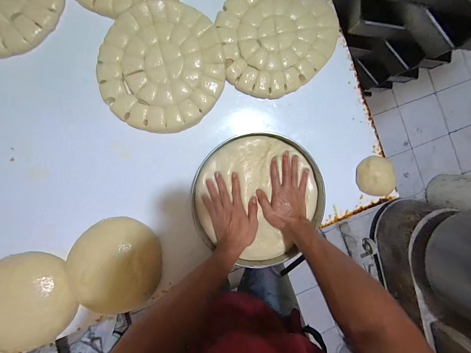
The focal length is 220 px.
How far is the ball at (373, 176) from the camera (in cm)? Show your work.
Edges: (375, 155), (375, 196)
Actual size ≈ 11.0 cm
Size in pixels = 196 - 155 = 41 px
Depth = focal length × actual size / size in pixels = 220 × 11.0 / 41 = 59.0 cm
